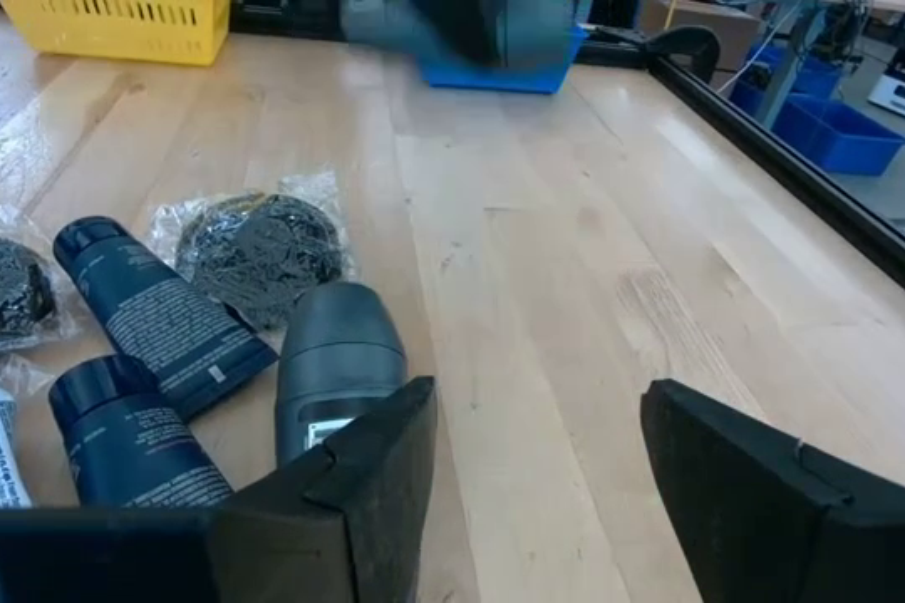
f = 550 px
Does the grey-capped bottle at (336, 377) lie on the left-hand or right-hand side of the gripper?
left
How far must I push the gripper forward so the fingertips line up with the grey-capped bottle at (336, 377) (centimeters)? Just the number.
5.7
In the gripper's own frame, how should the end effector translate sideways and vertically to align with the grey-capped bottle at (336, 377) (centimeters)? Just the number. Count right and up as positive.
[-5.7, -2.5]
